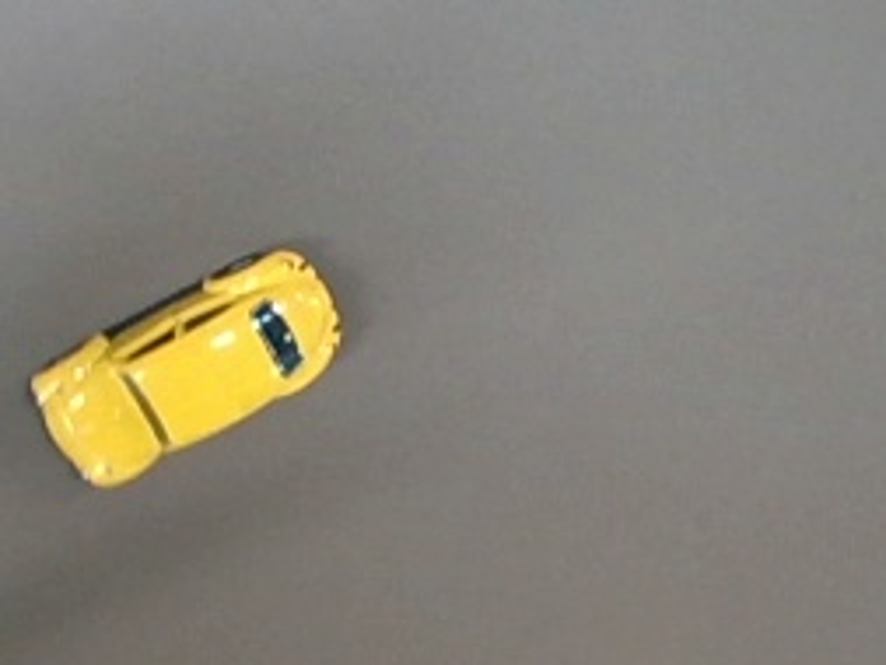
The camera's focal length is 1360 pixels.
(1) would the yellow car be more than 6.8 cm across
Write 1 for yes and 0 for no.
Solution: 0
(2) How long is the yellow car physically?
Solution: about 10.5 cm
